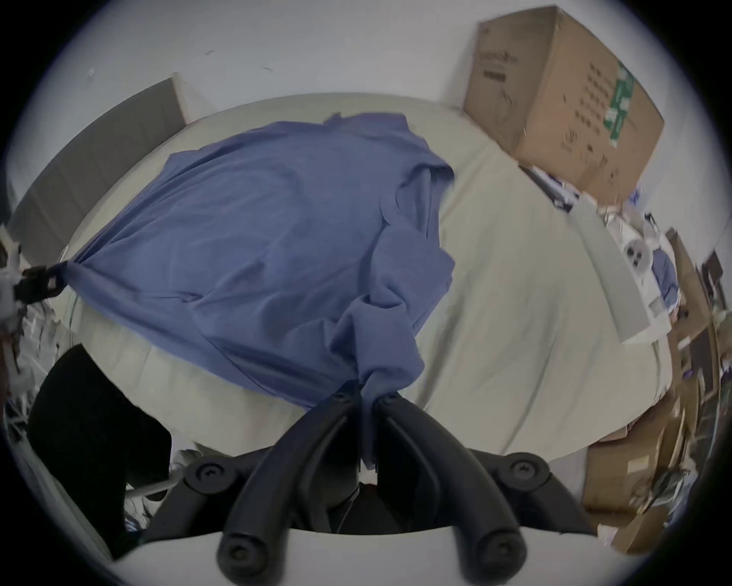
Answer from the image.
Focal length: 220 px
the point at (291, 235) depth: 204 millimeters
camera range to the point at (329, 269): 188 millimeters
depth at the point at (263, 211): 224 millimeters
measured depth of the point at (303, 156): 287 millimeters
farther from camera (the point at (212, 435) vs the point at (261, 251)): The point at (261, 251)
